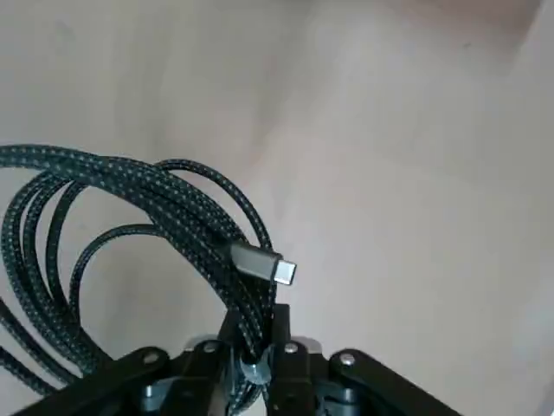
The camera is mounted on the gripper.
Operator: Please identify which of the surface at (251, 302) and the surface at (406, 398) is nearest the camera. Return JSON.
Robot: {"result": "surface at (406, 398)"}
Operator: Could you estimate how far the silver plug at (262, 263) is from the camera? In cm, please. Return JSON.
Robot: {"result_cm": 12.2}
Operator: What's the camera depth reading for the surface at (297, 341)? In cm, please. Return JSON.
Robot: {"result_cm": 11.1}
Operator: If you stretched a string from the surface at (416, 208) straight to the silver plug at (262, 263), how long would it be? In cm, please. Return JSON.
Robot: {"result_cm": 28.2}
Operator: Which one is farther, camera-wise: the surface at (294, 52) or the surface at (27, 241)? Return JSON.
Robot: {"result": "surface at (294, 52)"}
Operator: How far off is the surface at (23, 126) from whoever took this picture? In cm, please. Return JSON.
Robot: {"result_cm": 34.4}
